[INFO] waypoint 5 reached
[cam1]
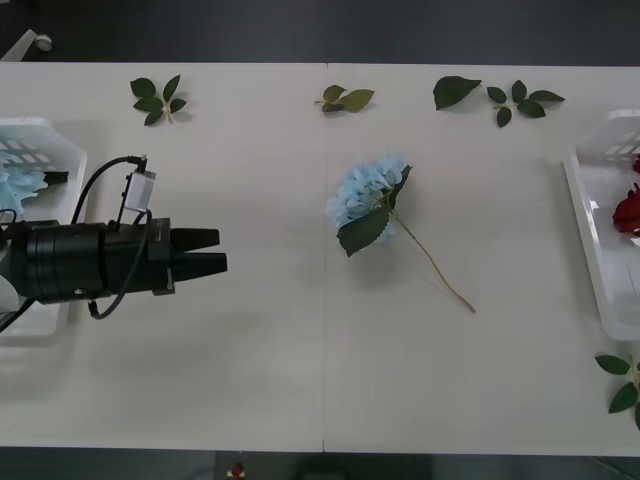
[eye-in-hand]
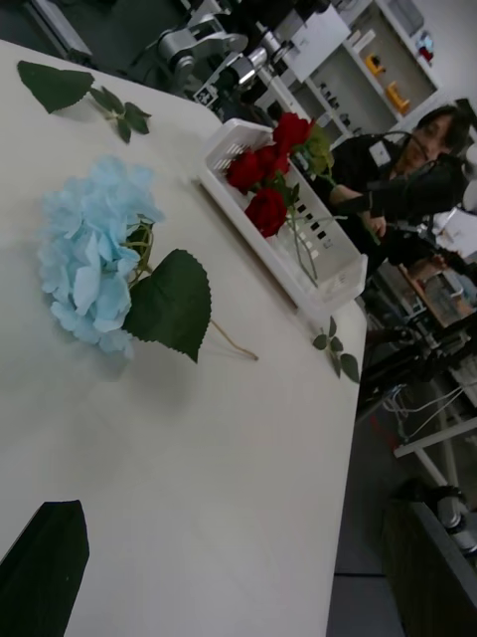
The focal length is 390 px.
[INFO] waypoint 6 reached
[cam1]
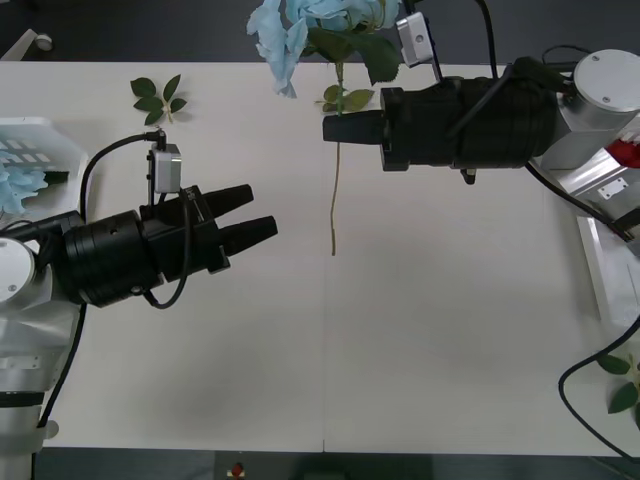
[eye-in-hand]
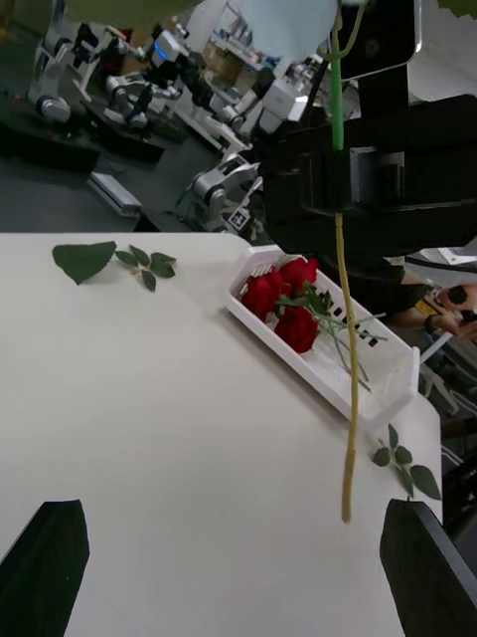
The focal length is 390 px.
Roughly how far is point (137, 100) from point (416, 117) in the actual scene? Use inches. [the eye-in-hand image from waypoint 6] Approx. 156.0 inches
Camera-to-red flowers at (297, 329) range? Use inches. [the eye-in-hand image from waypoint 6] Approx. 26.8 inches
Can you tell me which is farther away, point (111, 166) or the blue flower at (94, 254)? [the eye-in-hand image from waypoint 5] Point (111, 166)
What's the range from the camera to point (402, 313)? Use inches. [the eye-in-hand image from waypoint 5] Approx. 176.5 inches
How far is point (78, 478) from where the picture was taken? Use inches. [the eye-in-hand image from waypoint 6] Approx. 13.0 inches
